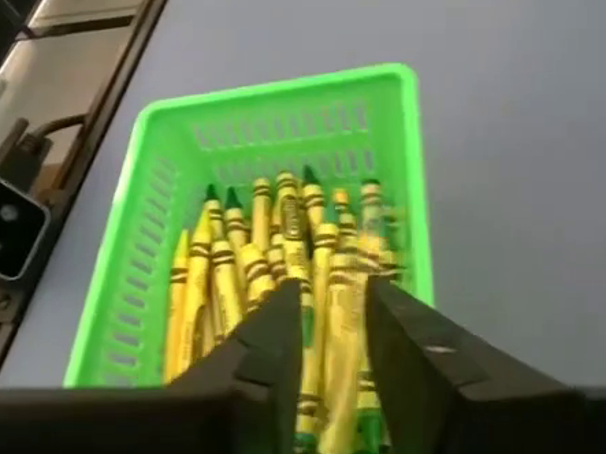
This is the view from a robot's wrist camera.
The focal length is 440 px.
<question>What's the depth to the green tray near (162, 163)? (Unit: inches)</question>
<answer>About 7.3 inches.</answer>
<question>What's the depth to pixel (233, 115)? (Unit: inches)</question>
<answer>About 7.2 inches.</answer>
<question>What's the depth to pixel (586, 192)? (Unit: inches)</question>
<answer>About 7.1 inches.</answer>
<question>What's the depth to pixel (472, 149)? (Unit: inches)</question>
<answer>About 8.0 inches.</answer>
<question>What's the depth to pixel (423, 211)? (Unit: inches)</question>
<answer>About 5.2 inches.</answer>
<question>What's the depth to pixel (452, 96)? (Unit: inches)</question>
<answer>About 8.7 inches.</answer>
